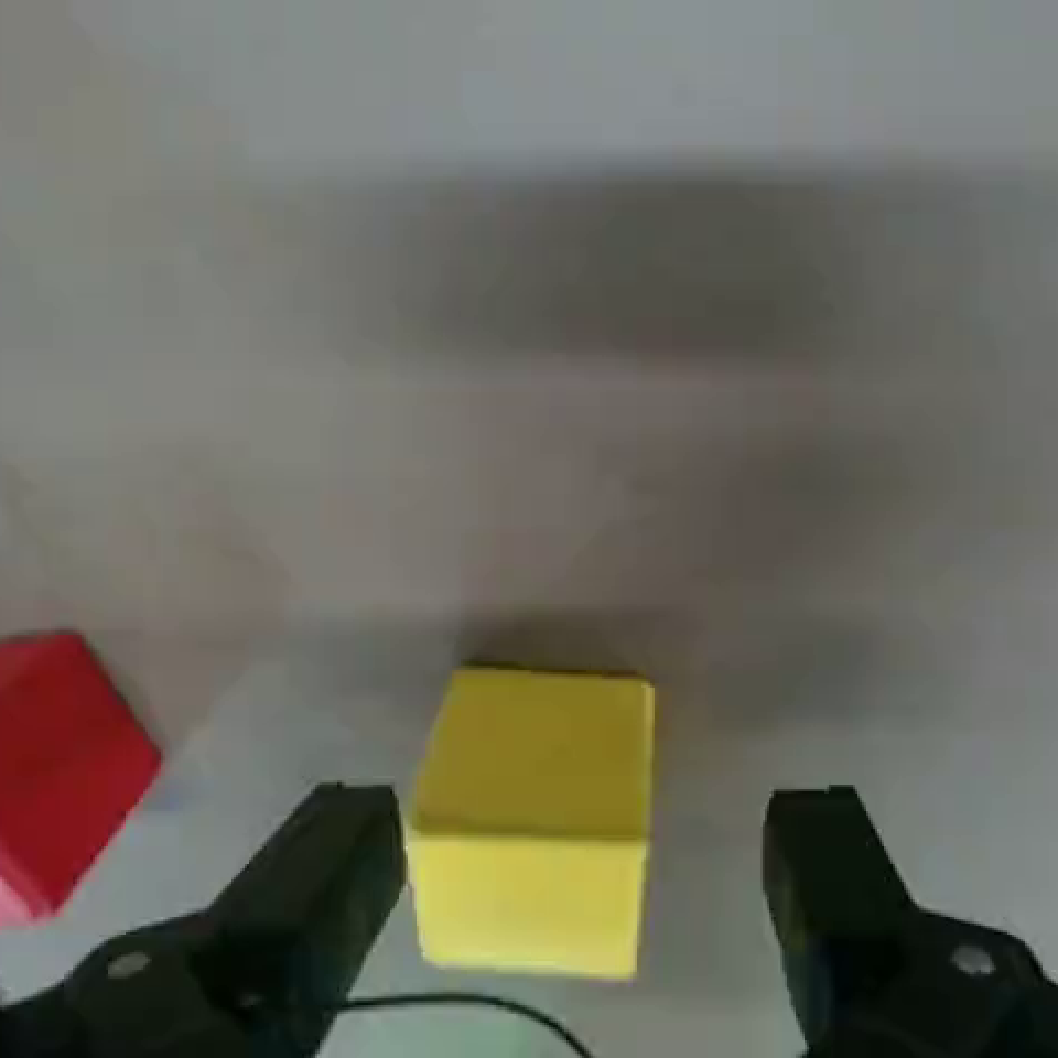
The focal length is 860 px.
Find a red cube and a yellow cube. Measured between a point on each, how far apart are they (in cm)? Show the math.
Red cube: at (27, 772), depth ≈ 19.0 cm
Yellow cube: at (530, 816), depth ≈ 16.9 cm
Offset across the image ≈ 11.6 cm
Depth offset = 19.0 − 16.9 = 2.1 cm
Straight-line distance = √(offset across the image² + depth offset²) = √(11.6² + 2.1²) = 11.8 cm
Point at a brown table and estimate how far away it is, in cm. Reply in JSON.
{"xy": [990, 329], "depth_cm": 16.2}
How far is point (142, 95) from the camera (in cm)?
14.7
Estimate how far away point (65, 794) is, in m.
0.198
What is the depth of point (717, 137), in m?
0.147
